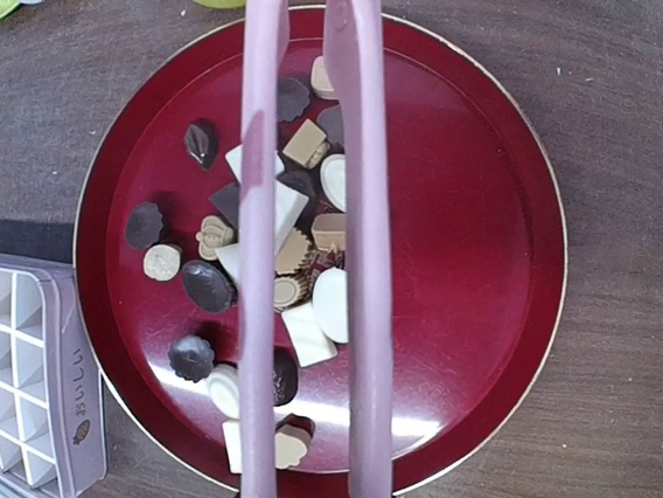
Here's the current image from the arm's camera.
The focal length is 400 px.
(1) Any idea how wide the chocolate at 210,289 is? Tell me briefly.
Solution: Something like 3.6 centimeters.
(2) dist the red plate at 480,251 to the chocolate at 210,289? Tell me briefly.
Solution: Roughly 15.6 centimeters.
